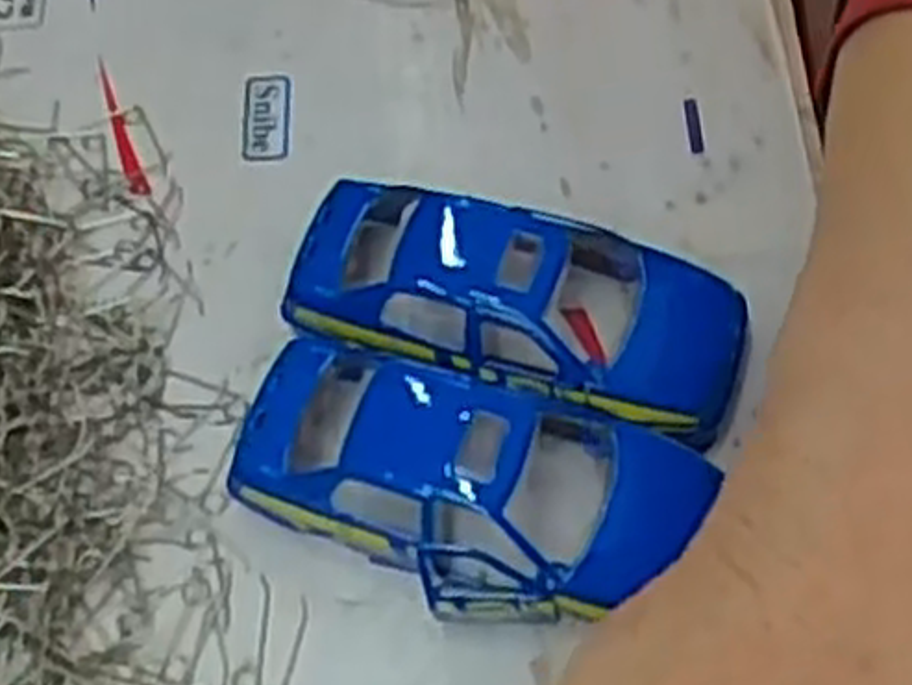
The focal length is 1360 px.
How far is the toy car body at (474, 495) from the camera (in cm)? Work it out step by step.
Edges: (241, 422), (679, 554)
Physical span ≈ 11.9 cm
Span in the image = √((679 - 241)² + (554 - 422)²) = 457 px
Distance = focal length × physical span / span in the image = 1360 × 11.9 / 457 = 35.4 cm
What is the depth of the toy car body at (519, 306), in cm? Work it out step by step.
Edges: (303, 236), (745, 368)
Physical span ≈ 13.1 cm
Span in the image = √((745 - 303)² + (368 - 236)²) = 461 px
Distance = focal length × physical span / span in the image = 1360 × 13.1 / 461 = 38.6 cm
